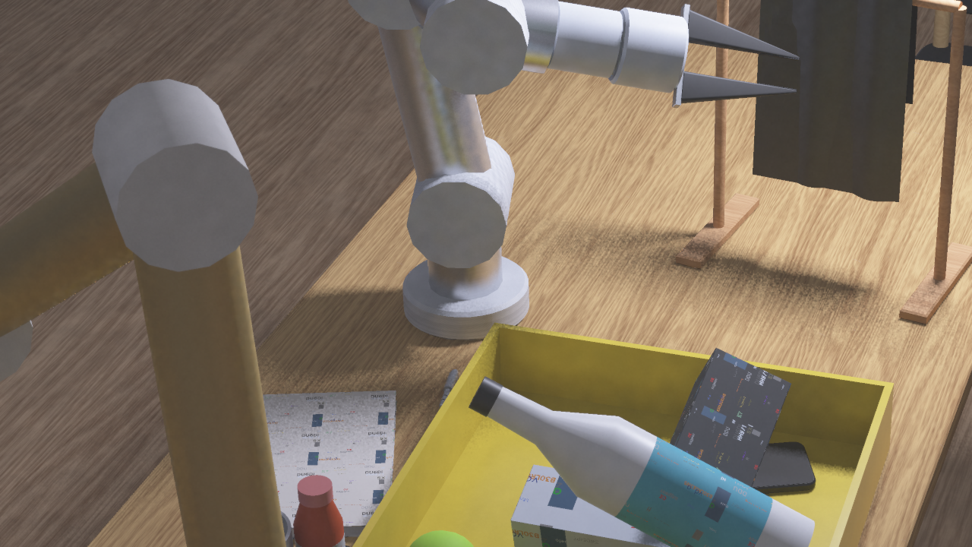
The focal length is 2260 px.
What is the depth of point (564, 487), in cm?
200.5
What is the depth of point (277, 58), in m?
5.16
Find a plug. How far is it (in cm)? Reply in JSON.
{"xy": [449, 385], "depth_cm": 228.0}
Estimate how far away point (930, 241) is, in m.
2.52
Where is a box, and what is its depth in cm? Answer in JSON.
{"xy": [730, 415], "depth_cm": 199.3}
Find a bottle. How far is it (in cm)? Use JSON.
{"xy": [645, 478], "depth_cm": 186.1}
